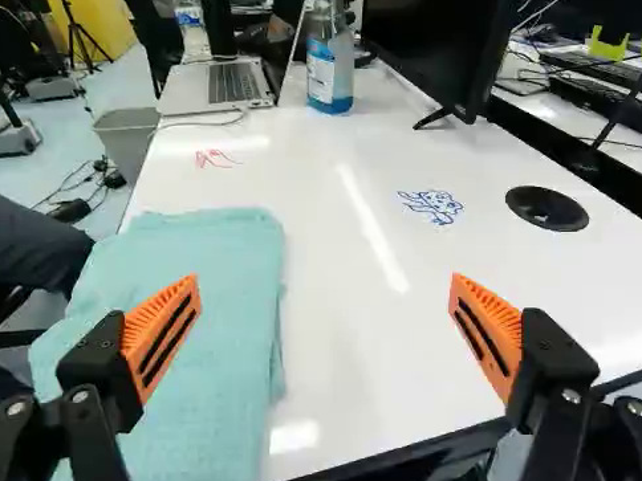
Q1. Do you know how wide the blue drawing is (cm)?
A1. Around 7.2 centimeters.

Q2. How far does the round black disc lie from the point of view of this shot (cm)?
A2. Around 38.4 centimeters.

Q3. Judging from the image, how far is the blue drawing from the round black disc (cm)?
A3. Around 14.4 centimeters.

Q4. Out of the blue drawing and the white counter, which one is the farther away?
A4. The blue drawing.

